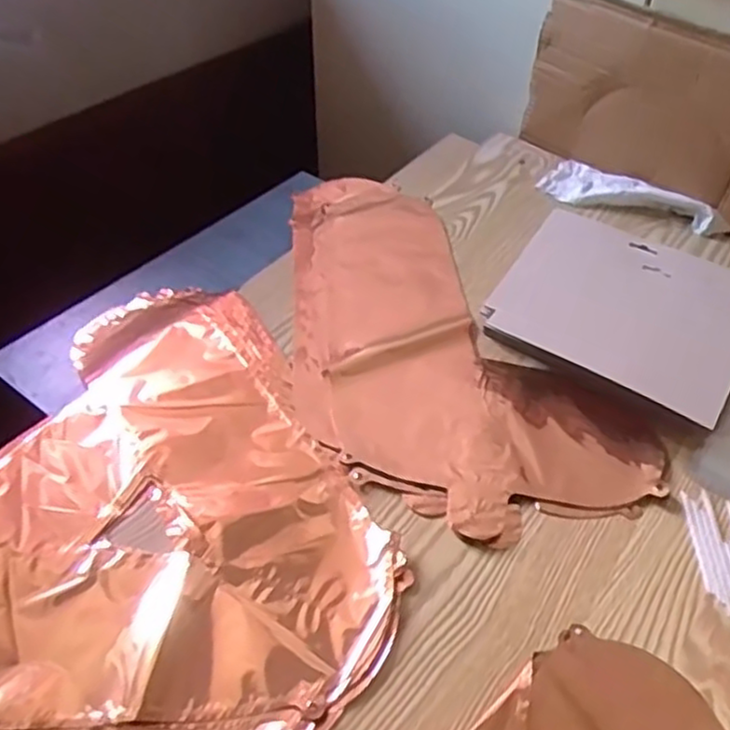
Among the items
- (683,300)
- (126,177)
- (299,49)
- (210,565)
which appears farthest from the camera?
(299,49)

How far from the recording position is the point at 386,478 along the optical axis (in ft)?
1.747

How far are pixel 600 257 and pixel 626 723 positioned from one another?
0.405m

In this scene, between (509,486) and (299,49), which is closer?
(509,486)

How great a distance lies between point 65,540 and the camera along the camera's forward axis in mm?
493

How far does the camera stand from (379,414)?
1.884 ft

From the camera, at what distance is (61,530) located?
49.9cm

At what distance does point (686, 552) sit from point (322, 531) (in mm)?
256

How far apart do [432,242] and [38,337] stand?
38.4 cm

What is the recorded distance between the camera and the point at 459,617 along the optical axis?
1.512 ft

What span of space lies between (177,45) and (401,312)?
0.935 m

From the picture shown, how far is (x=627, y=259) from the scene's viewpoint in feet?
2.152

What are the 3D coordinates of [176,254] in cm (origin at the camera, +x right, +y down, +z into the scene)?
(-19.2, -11.4, 74.5)

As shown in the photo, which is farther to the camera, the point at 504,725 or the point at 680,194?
the point at 680,194

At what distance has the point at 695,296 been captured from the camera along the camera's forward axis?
62.7cm

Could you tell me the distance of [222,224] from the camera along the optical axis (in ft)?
2.527

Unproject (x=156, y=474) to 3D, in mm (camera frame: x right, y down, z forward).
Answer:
(-151, 79, 531)

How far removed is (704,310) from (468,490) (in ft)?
0.921

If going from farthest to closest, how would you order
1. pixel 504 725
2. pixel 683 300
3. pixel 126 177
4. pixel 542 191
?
pixel 126 177 → pixel 542 191 → pixel 683 300 → pixel 504 725

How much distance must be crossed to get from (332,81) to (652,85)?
1.789ft

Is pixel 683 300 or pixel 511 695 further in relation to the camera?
pixel 683 300

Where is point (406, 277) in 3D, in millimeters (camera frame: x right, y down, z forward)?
(42, -85, 692)

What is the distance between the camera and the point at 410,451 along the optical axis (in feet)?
1.797
